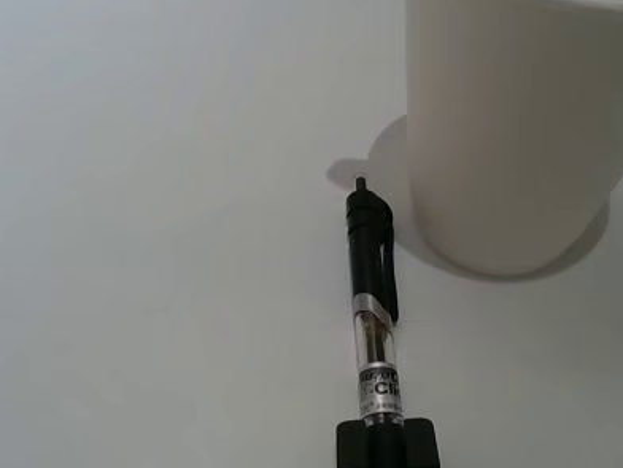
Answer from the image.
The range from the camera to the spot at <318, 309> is 8 inches.
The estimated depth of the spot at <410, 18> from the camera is 6 inches.
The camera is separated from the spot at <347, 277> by 8 inches.
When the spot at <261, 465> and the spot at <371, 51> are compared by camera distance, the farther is the spot at <371, 51>.
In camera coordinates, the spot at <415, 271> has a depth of 8 inches.
